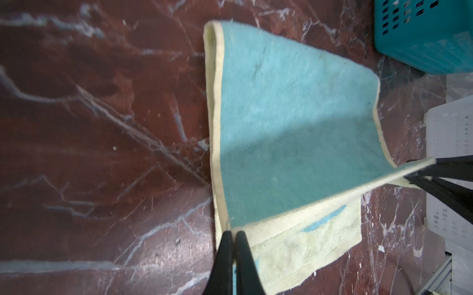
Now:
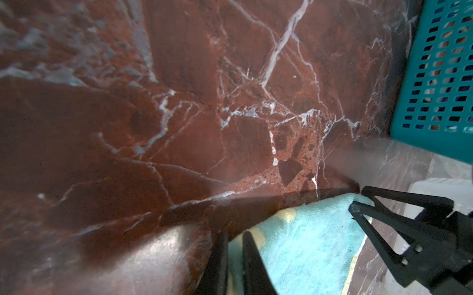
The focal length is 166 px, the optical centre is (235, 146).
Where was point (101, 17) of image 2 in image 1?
out of view
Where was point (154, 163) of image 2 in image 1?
[180, 20]
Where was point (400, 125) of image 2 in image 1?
[381, 35]
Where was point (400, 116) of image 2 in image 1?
[378, 27]
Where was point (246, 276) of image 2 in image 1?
on the gripper
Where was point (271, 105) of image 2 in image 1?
out of view
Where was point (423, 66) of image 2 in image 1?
out of view
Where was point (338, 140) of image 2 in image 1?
[319, 41]
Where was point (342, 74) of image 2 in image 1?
out of view
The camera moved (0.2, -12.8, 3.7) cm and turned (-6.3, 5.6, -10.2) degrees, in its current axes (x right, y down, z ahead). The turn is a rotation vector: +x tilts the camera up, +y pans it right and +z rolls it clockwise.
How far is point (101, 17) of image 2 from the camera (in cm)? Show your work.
Match in image 1: out of view, so can't triangulate
Estimated depth: about 6.4 cm
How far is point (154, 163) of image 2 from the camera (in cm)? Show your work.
Match in image 1: (180, 20)
Lens distortion: small, but non-square pixels can throw off triangulation
Estimated depth: about 8.4 cm
